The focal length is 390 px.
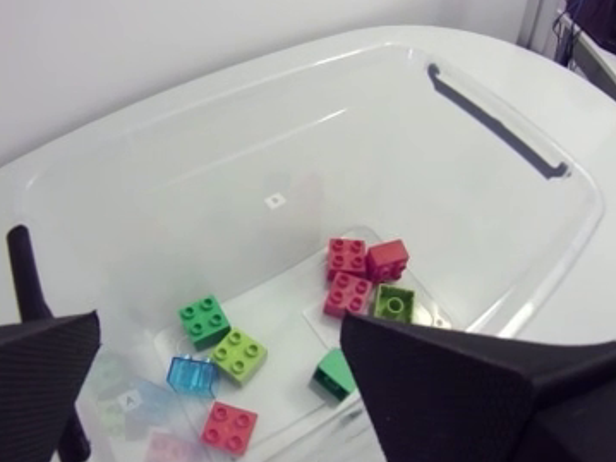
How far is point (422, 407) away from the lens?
0.07m

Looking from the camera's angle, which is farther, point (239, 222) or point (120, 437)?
point (239, 222)

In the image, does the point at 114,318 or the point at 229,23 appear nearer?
the point at 114,318

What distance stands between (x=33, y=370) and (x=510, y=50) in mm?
911

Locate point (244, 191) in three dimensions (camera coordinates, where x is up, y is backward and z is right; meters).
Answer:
(0.026, -0.251, -0.041)

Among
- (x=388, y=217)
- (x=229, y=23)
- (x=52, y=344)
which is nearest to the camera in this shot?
(x=52, y=344)

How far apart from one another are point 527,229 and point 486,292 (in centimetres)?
12.3

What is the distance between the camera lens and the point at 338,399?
273 mm

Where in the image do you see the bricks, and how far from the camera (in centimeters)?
(227,426), 23.5 centimeters

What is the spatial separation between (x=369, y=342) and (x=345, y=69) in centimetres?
19.8

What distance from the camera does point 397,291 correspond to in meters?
0.31

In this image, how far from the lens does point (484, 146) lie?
9.77 inches

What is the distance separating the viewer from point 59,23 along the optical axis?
346 mm

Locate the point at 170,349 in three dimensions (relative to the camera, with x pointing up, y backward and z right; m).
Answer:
(-0.096, -0.287, -0.106)

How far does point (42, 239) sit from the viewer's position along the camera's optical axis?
145mm

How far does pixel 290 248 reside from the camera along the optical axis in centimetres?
32.6

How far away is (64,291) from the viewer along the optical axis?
148 millimetres

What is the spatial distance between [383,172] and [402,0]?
0.59 meters
